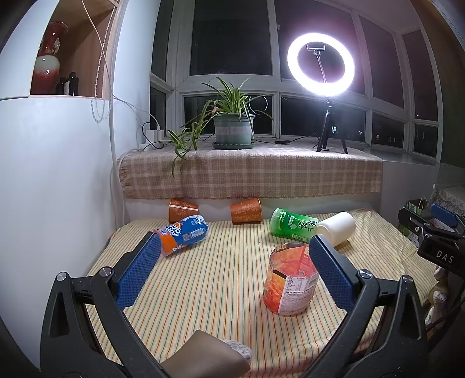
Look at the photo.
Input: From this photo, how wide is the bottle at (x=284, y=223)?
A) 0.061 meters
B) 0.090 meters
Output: A
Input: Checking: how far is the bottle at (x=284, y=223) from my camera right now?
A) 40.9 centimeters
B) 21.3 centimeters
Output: A
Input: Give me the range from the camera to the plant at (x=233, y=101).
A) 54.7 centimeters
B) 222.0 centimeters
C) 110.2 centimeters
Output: A
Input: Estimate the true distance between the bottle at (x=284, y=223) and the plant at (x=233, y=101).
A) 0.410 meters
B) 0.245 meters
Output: A
